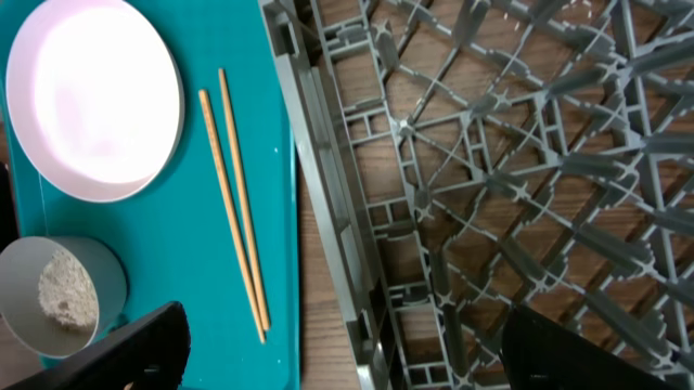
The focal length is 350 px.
wrist-cam gripper alignment to the white cup - left by 287 millimetres, down by 206 millimetres
remaining stroke from the jaw tips to the white cup - 179 millimetres
